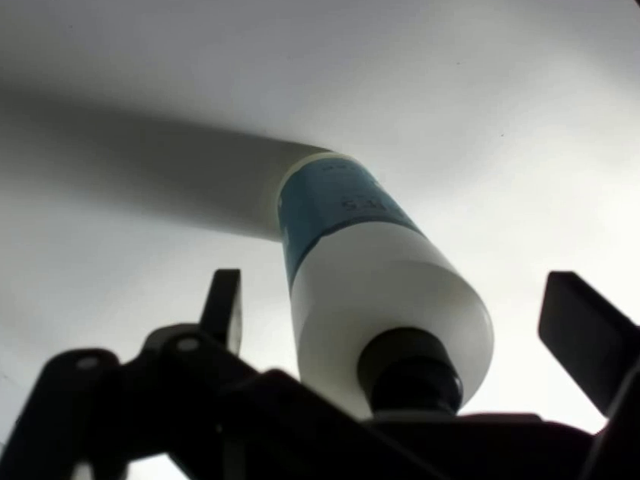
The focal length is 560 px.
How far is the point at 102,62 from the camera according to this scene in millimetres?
291

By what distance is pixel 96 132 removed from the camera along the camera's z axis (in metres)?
0.304

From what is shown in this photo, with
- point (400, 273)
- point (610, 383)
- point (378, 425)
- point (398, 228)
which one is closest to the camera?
point (378, 425)

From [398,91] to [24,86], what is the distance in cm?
20.5

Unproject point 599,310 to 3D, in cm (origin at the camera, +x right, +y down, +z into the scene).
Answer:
(6.5, 1.6, 13.6)

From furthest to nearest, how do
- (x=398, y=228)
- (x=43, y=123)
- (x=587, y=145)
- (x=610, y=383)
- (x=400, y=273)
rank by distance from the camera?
(x=587, y=145)
(x=43, y=123)
(x=398, y=228)
(x=400, y=273)
(x=610, y=383)

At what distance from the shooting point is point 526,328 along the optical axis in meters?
0.383

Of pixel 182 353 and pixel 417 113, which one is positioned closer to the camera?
pixel 182 353

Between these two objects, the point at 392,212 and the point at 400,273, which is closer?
the point at 400,273

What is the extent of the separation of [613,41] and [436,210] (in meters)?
0.134

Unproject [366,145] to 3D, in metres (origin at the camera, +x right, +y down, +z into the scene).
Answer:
(0.026, -0.055, 0.325)

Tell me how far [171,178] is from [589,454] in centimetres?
27.4

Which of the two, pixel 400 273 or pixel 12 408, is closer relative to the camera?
pixel 400 273

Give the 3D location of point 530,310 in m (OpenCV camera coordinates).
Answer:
(0.138, 0.046, 0.378)

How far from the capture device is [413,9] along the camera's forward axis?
301 mm

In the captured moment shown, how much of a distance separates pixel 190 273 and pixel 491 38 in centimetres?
21.9

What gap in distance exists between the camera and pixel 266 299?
1.154ft

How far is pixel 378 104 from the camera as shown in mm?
318

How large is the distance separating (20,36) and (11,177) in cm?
7.7

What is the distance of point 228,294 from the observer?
138 millimetres

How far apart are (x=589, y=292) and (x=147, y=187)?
245mm

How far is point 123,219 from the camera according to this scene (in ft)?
1.059

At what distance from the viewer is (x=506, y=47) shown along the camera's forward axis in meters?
0.315
